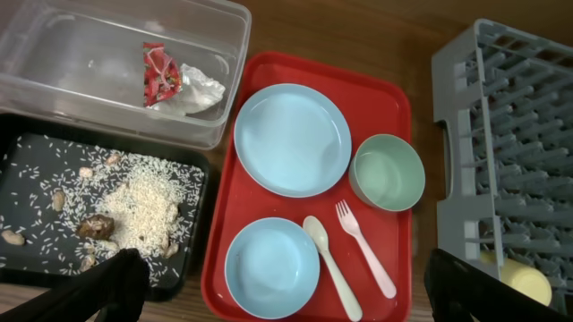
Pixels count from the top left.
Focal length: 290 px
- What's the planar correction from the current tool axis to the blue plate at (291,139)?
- right: 0.007 m, then down: 0.098 m
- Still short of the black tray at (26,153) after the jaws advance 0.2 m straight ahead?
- yes
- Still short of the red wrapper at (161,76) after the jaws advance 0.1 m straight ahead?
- yes
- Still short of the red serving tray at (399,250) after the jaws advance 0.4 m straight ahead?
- no
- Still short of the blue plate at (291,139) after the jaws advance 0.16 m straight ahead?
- yes
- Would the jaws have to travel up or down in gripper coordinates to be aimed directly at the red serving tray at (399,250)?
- down
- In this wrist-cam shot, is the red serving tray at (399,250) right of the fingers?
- yes
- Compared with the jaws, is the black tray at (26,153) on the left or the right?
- left
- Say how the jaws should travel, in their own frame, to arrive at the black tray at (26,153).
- left: 0.337 m, then down: 0.081 m, then forward: 0.267 m
